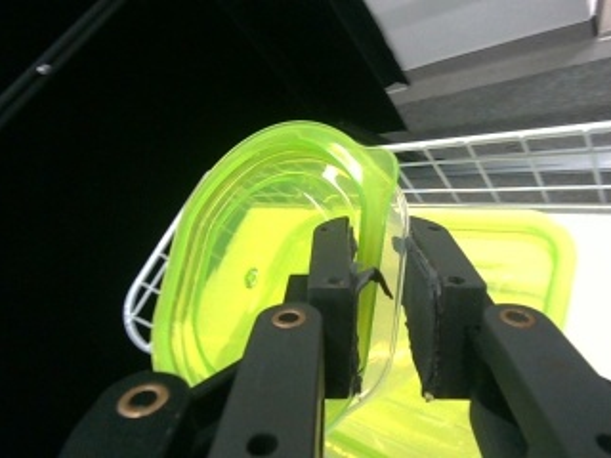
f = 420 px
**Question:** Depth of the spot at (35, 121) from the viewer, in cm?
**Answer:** 99.2

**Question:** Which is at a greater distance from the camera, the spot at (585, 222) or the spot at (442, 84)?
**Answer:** spot at (442, 84)

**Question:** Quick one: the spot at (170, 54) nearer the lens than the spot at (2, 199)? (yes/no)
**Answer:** no

